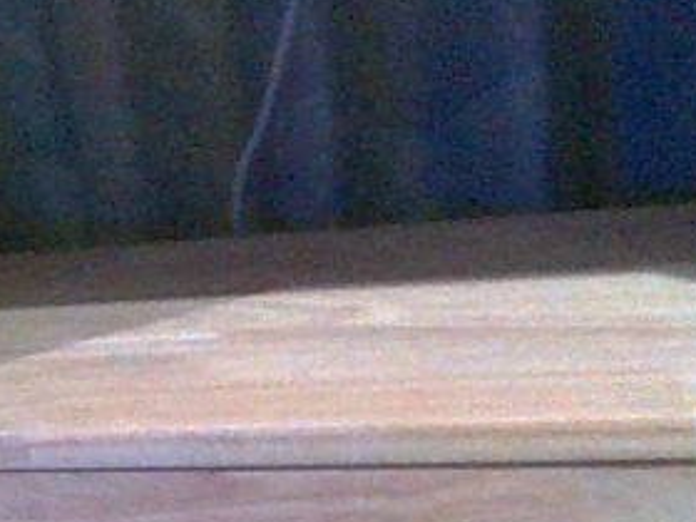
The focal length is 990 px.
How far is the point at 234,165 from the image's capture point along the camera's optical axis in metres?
0.73

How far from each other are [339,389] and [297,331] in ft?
0.27

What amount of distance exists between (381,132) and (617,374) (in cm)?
34.3

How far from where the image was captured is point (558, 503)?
1.261 ft

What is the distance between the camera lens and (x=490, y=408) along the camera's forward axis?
39.0cm

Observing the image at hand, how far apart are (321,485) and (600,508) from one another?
10.6 centimetres

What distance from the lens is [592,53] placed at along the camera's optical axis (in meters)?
0.70

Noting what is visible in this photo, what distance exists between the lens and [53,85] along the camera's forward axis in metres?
0.72

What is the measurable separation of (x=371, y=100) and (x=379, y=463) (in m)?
0.38

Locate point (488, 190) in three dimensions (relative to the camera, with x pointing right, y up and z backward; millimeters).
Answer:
(97, 49, -726)

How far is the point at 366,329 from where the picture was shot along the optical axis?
486 mm

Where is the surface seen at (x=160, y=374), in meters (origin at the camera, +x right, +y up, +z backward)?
(-0.087, -0.052, -0.449)

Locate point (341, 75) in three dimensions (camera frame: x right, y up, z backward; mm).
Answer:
(-6, 128, -709)

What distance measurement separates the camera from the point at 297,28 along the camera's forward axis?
70.2cm

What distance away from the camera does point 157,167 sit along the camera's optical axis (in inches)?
28.88

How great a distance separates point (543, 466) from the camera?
0.38 meters

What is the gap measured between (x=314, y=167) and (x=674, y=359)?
35.7 cm

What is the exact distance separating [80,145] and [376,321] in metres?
0.34
